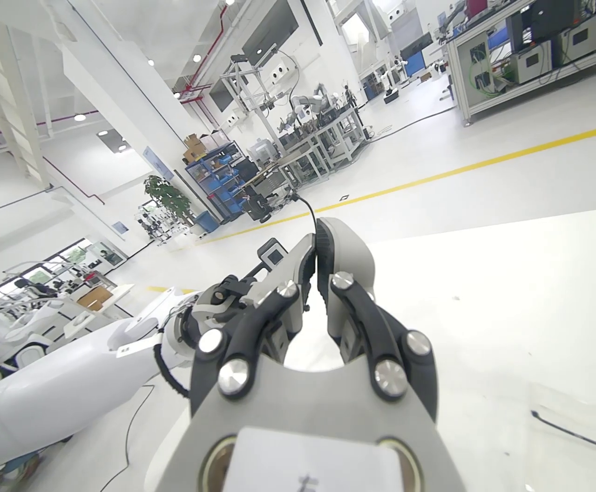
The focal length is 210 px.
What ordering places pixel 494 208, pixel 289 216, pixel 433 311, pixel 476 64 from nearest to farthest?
pixel 433 311
pixel 494 208
pixel 476 64
pixel 289 216

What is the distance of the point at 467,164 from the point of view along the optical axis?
1909 mm

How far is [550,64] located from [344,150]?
252.2 cm

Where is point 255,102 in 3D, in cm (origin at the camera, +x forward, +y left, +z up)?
(398.3, 116.6, 245.3)

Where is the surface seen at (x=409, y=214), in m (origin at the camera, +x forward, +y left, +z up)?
(1.779, -0.804, 0.134)

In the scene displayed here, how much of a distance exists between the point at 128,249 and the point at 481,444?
7564 mm

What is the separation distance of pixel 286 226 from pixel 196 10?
5.122 meters

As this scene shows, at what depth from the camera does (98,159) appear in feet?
17.226

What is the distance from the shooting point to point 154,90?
156.36 inches

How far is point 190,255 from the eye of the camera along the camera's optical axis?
14.076 feet

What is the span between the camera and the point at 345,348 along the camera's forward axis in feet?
0.284

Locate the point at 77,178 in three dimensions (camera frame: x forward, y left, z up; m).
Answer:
(5.075, 5.846, 1.260)

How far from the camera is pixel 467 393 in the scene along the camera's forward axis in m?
0.253

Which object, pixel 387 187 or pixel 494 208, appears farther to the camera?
pixel 387 187

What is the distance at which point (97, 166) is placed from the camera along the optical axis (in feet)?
17.194

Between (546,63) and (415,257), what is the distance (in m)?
3.120

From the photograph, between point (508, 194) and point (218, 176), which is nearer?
point (508, 194)

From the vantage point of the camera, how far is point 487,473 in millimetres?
200

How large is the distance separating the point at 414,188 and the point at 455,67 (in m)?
1.492

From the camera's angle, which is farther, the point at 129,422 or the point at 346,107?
the point at 346,107

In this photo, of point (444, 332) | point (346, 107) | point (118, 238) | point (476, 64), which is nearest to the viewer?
point (444, 332)

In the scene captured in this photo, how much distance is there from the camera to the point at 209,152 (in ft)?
14.154

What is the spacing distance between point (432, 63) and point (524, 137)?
15.147 feet
